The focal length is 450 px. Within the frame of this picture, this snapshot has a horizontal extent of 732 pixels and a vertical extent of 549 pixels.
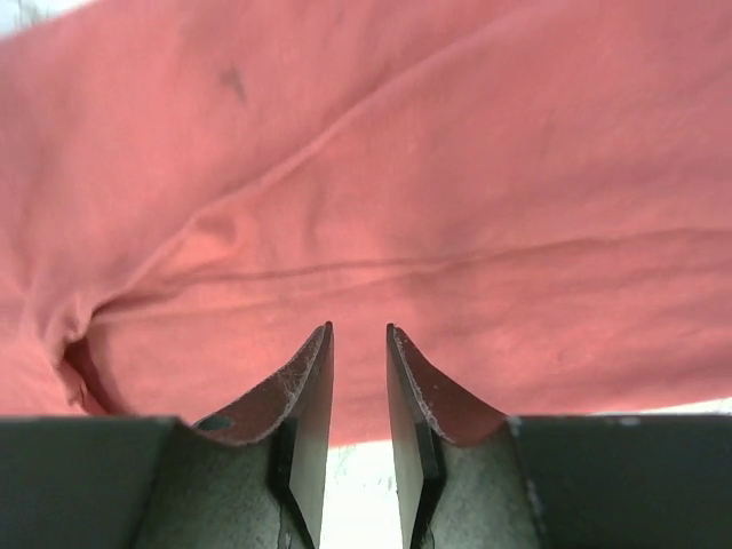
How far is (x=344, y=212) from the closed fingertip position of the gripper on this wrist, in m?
0.069

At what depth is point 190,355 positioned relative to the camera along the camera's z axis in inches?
9.01

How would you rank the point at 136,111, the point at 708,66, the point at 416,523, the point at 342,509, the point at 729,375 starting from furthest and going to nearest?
1. the point at 342,509
2. the point at 136,111
3. the point at 729,375
4. the point at 708,66
5. the point at 416,523

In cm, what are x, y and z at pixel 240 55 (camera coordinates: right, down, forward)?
(-5.3, -9.5, 19.1)

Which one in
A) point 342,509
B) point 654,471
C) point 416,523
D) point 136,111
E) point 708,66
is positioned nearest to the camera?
point 654,471

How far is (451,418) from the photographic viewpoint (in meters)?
0.076

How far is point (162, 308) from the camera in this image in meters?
0.226

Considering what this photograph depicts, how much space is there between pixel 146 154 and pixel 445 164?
0.139 m

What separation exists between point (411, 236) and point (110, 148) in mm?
150

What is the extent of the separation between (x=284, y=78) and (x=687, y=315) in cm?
19.3

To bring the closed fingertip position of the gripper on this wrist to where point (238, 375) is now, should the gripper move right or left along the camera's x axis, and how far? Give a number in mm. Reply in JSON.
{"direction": "left", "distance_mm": 62}

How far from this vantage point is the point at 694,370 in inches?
7.17

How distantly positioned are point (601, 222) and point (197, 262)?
0.181 m

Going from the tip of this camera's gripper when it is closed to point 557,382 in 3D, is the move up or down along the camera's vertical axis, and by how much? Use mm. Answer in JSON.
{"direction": "down", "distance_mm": 26}

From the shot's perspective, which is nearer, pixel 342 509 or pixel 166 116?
pixel 166 116

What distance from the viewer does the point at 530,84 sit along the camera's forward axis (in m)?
0.171

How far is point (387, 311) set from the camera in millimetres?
203

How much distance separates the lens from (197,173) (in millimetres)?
206

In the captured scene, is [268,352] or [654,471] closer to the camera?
[654,471]

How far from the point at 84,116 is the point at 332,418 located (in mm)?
189

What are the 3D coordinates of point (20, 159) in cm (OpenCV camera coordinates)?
(-17.4, -5.9, 22.4)

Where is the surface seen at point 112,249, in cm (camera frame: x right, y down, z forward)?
(-12.7, -1.3, 22.5)

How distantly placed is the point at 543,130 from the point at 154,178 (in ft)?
0.571

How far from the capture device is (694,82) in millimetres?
161

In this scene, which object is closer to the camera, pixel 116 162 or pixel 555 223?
pixel 555 223

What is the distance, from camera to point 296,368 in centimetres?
10.5

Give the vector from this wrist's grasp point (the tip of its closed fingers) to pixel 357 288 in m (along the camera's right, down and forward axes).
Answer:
(-0.001, -0.015, 0.054)
